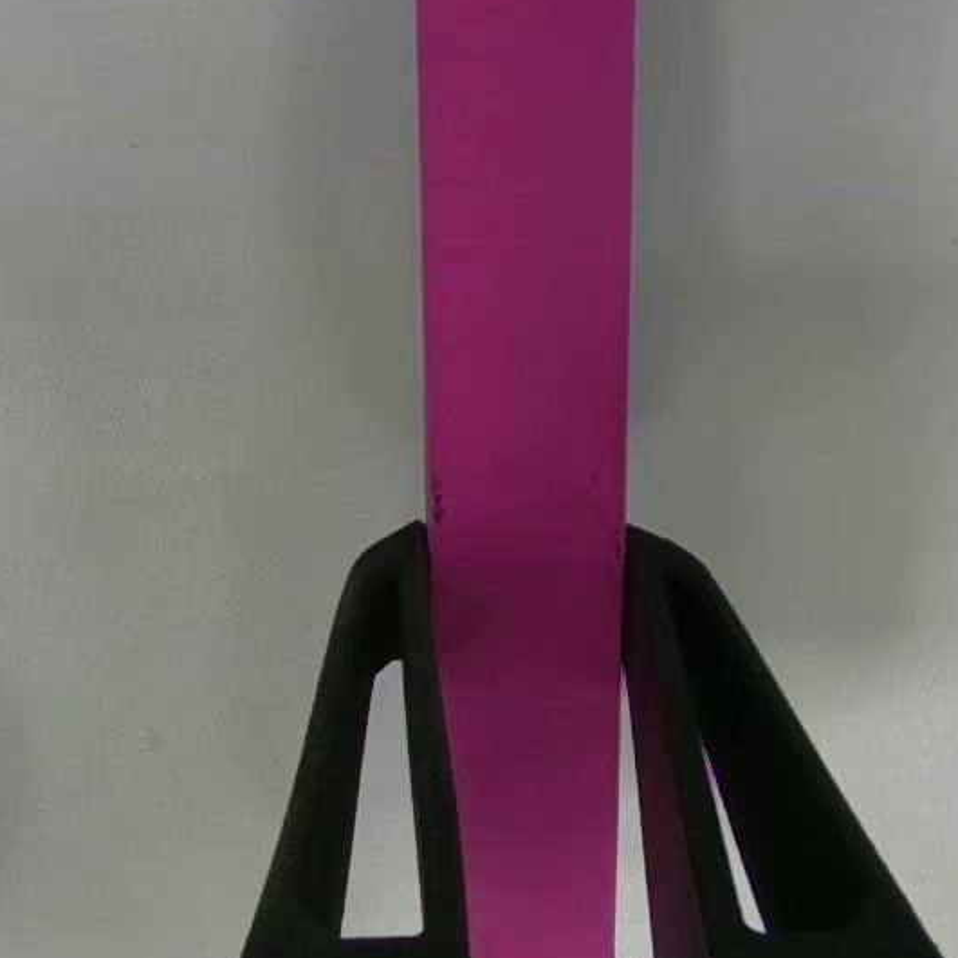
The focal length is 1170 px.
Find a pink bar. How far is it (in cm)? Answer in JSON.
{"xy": [527, 300], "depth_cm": 10.5}
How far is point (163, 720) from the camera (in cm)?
14.9
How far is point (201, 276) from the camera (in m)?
0.126
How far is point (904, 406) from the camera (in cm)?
13.1
